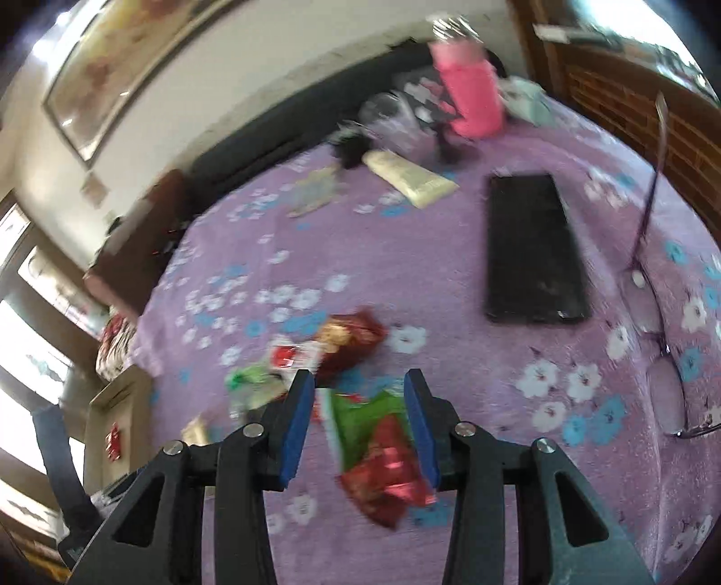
Q1. Distance of the green packet at (x=365, y=413) relative to the red foil packet at (x=387, y=477)? I need it in centimeters. A rough figure will do. Number only.
A1. 4

Q2. So how far is the surface at (x=513, y=341) from the surface at (x=517, y=419)? I need it in centimeters. A rough figure will do. Number only.
A2. 5

Q3. The red foil packet at (x=387, y=477) — depth? I need it in centimeters. A rough figure will do. Number only.
A3. 11

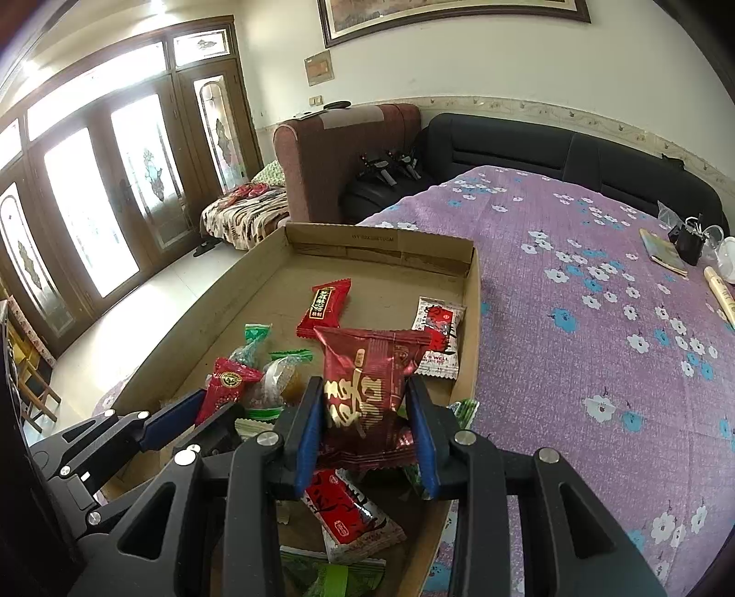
Q4. Distance of the dark red foil snack bag at (x=368, y=385) relative to the surface at (x=212, y=434)? I need it in centimeters. A rough figure will do. Number only.
A4. 9

Q5. So how far is the purple flowered tablecloth at (x=597, y=275) from the surface at (x=257, y=211)? I need it in centimeters. A rough figure will do. Number only.
A5. 183

Q6. The surface at (x=257, y=211) — depth? I need it in centimeters. A rough figure will do. Number only.
A6. 167

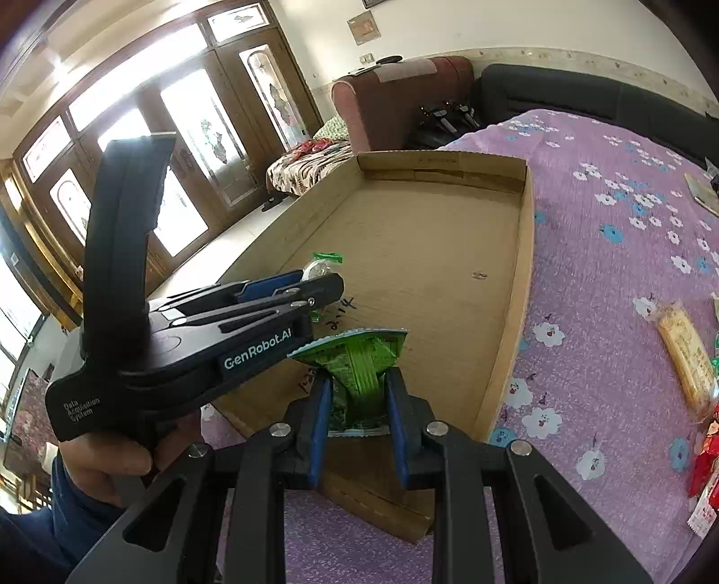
Q7. Distance of the surface at (x=344, y=137) relative to the green snack packet at (x=360, y=364)? I need it in centimeters. A rough figure will do. Number only.
A7. 236

Q8. So how far is the surface at (x=199, y=251) from the surface at (x=388, y=272)? I need it in centimeters. A rough figure will do. Number only.
A8. 295

Q9. The green snack packet at (x=360, y=364) — depth? I need it in centimeters. A rough figure will do. Number only.
A9. 11

